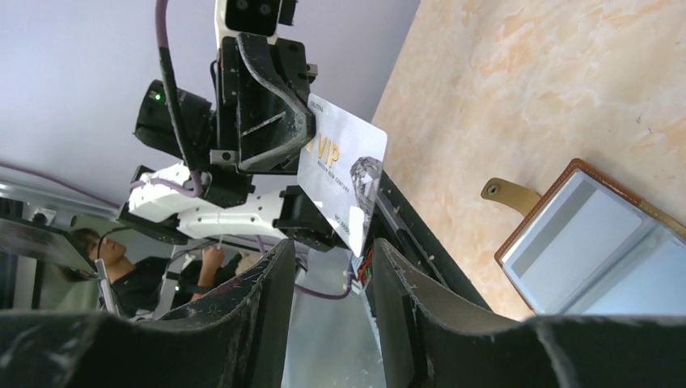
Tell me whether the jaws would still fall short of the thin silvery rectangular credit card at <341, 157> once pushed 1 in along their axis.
Yes

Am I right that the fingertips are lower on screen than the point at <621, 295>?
No

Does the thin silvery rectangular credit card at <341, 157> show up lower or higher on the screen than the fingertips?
Higher

